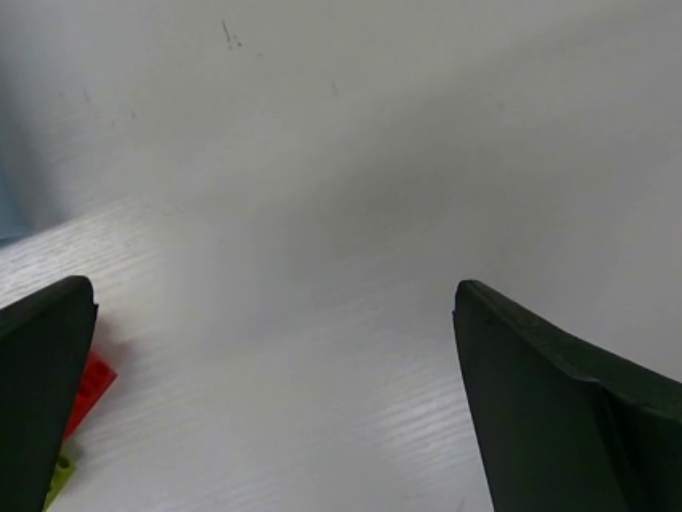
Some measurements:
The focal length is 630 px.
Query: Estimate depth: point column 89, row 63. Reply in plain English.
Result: Point column 89, row 63 is at a depth of 273 mm.
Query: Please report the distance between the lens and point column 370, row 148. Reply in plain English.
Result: The camera is separated from point column 370, row 148 by 299 mm.
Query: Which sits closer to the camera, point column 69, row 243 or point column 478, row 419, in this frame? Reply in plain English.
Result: In the depth comparison of point column 69, row 243 and point column 478, row 419, the closer one is point column 478, row 419.
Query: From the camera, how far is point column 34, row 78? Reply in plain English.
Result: Looking through the camera, point column 34, row 78 is about 269 mm away.
